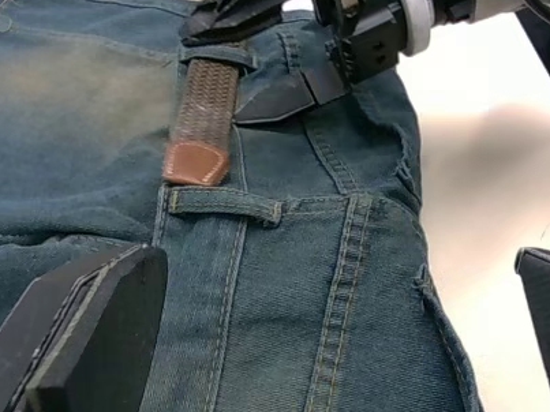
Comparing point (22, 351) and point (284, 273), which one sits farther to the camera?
point (284, 273)

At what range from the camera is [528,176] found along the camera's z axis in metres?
0.352

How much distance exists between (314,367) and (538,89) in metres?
0.315

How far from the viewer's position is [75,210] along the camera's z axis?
275 mm

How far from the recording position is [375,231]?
26.4cm

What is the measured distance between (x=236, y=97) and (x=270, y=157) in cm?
5.2

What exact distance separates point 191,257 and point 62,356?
198 mm

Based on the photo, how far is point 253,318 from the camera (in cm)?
24.6

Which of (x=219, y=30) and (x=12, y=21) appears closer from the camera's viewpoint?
(x=219, y=30)

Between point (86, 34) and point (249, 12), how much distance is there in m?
0.175

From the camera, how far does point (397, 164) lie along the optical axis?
0.303 meters

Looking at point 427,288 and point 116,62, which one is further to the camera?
point 116,62

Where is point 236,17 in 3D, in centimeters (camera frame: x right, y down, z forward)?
(-1.8, -9.3, 27.5)

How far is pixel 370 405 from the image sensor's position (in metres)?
0.223

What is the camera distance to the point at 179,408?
0.733ft

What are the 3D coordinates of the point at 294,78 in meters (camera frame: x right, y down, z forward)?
(0.012, -0.075, 0.325)

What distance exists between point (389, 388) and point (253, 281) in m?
0.079

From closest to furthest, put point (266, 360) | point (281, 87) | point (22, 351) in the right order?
point (22, 351) → point (266, 360) → point (281, 87)

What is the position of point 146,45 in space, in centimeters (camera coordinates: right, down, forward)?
(-8.9, -11.2, 39.2)

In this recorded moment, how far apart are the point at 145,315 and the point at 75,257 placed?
180 mm

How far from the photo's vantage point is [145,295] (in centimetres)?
8.9

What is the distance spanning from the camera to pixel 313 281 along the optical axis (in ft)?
0.830

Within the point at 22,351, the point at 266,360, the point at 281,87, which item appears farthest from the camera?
the point at 281,87
